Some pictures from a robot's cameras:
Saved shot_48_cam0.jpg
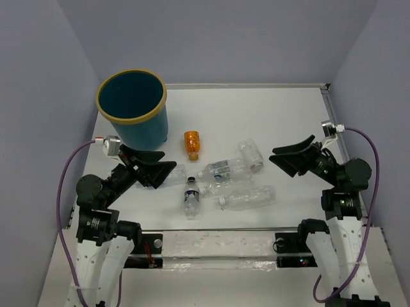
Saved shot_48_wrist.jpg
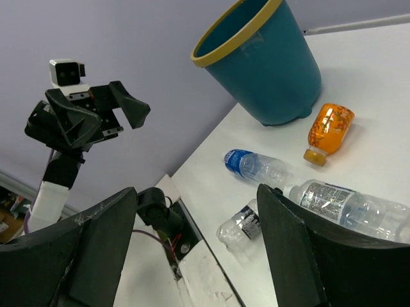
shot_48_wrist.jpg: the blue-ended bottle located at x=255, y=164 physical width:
3 inches
